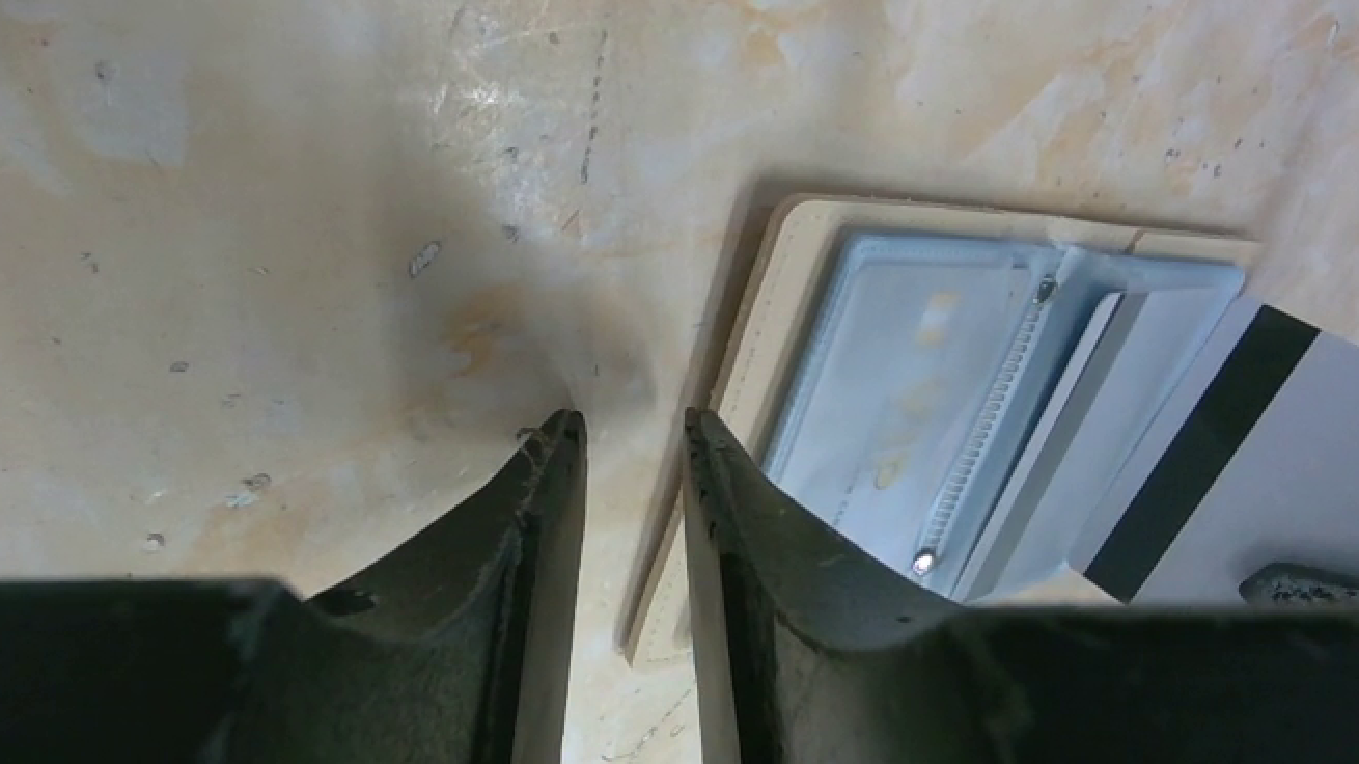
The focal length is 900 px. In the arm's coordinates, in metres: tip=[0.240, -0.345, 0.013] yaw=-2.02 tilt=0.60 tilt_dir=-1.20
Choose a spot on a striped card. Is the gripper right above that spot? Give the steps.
Striped card: at (1310, 461)
Going straight down, the gripper lands at: (609, 410)
Offset right in the image ≈ 0.150 m
Offset up in the image ≈ -0.029 m
Image right, in the arm's axes = (cos(yaw), sin(yaw)) = (cos(-2.02), sin(-2.02)) = (-0.434, -0.901)
Image up, in the arm's axes = (-sin(yaw), cos(yaw)) = (0.901, -0.434)
Move = offset right * image right + offset up * image up = 0.150 * (-0.434, -0.901) + (-0.029) * (0.901, -0.434) = (-0.091, -0.123) m
New position = tip + move = (0.240, -0.345) + (-0.091, -0.123) = (0.149, -0.468) m
Length of the move = sqrt((-0.091)^2 + (-0.123)^2) = 0.153 m
Lined up (within 0.02 m)? 0.153 >= 0.02, so no
